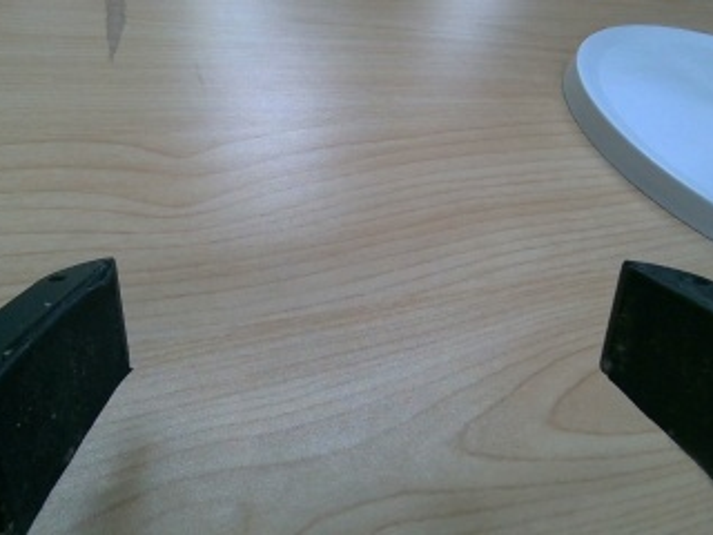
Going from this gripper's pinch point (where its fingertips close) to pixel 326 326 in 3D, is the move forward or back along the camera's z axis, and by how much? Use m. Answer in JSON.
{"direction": "forward", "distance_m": 0.020}

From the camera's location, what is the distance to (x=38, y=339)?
2.35 inches

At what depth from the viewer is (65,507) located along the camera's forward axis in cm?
9.2

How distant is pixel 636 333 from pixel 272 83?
171mm

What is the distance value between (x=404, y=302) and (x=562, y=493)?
6.2 cm

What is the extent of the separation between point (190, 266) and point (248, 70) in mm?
112

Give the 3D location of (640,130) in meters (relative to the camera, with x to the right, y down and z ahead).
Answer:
(0.124, -0.060, 0.223)

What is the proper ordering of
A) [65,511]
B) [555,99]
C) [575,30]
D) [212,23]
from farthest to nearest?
[575,30] > [555,99] > [212,23] > [65,511]

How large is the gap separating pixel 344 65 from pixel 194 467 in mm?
189

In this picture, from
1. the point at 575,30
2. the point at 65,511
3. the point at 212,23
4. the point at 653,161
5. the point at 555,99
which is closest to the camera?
the point at 65,511

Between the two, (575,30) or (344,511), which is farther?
(575,30)

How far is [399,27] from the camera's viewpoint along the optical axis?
267 millimetres

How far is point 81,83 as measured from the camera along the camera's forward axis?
0.178 metres

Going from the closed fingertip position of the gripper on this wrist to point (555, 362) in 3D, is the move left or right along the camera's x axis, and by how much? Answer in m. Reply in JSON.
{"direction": "right", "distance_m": 0.058}

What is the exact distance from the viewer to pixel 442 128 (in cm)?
21.1

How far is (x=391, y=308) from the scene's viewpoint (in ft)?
0.469

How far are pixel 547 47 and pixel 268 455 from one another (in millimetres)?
281

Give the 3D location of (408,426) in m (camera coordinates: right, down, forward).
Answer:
(0.013, 0.039, 0.121)

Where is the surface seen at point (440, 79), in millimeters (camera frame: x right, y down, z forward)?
(40, -92, 239)

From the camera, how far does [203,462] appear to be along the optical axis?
4.10 inches

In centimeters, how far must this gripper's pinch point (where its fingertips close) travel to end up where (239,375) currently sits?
3.5

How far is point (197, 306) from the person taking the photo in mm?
128

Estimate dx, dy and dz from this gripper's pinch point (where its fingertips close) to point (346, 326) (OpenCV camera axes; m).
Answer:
(-0.003, 0.009, 0.022)

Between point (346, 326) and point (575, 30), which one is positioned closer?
point (346, 326)

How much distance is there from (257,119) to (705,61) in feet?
0.877

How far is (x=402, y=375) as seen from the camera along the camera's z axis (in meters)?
0.130

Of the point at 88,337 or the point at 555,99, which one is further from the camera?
the point at 555,99
